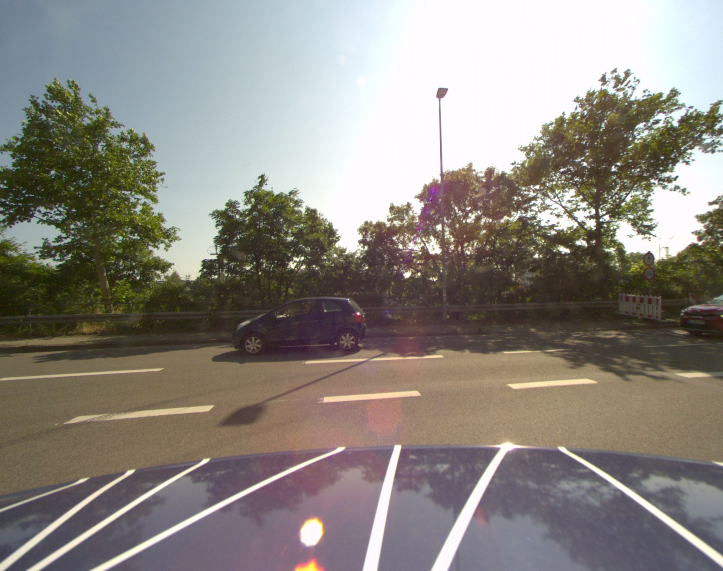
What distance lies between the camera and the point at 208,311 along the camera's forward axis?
1421cm

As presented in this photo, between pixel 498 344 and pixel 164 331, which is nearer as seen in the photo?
pixel 498 344

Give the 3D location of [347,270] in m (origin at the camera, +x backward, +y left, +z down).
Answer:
(-14.56, 0.54, -0.66)

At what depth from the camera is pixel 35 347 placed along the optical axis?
12.2m

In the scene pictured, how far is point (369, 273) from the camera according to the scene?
15.6 m

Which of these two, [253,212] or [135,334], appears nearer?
[135,334]

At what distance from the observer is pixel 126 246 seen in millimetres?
18649

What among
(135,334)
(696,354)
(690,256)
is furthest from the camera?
(690,256)

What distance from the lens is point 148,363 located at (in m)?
9.19

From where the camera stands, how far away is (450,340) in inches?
437

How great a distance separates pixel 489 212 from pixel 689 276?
10.5 meters

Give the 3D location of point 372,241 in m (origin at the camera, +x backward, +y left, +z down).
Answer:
(-17.29, -0.70, -2.39)

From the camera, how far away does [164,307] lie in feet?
48.8

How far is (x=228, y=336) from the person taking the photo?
514 inches

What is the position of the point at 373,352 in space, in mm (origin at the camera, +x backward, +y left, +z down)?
(-9267, -423, 1935)

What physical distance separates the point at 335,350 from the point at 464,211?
35.1 feet

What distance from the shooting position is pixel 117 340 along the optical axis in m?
13.1

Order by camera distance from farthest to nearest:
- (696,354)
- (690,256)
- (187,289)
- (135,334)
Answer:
(690,256) → (187,289) → (135,334) → (696,354)

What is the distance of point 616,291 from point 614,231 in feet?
12.8

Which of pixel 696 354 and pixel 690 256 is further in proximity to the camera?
pixel 690 256

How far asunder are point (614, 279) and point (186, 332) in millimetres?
19506

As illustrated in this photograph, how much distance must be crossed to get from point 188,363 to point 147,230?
300 inches

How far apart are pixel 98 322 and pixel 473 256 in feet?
58.3
